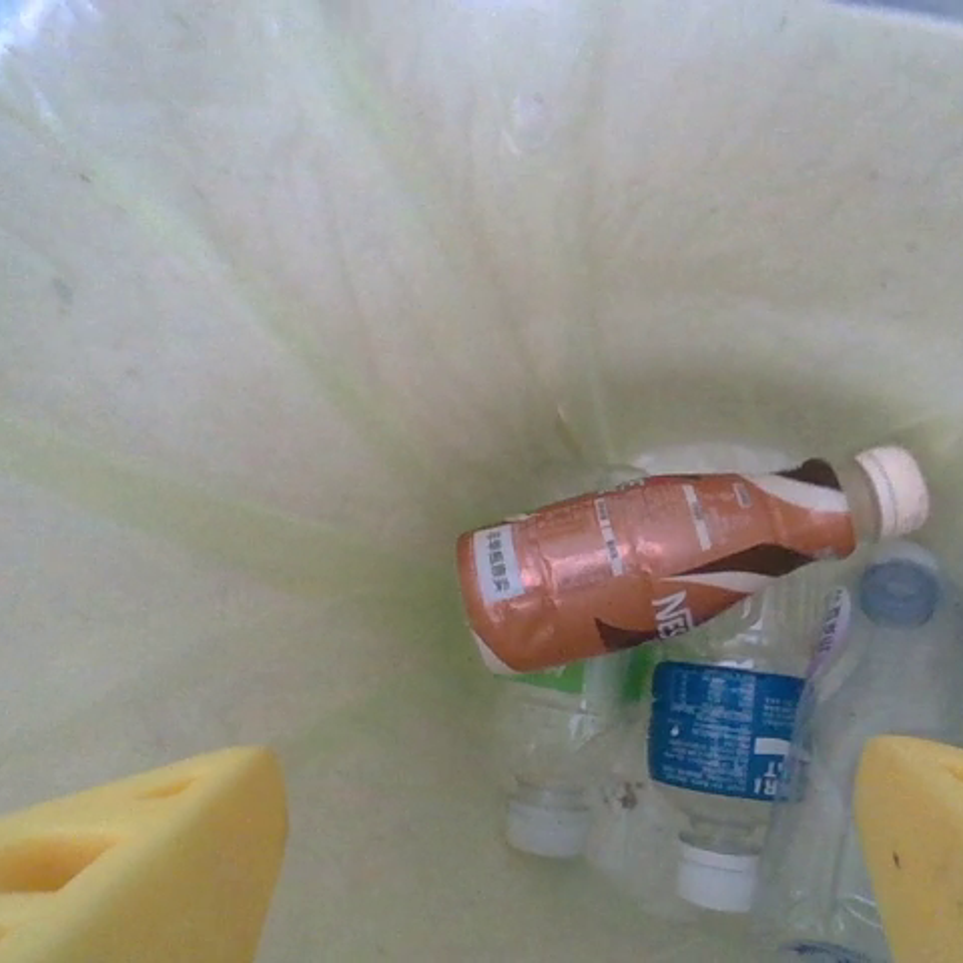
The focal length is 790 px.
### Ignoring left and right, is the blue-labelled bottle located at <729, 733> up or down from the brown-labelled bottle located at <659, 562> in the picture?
Down

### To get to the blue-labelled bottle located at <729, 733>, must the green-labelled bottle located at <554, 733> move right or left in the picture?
Right

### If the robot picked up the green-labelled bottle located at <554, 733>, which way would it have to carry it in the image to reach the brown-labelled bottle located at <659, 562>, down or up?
Up

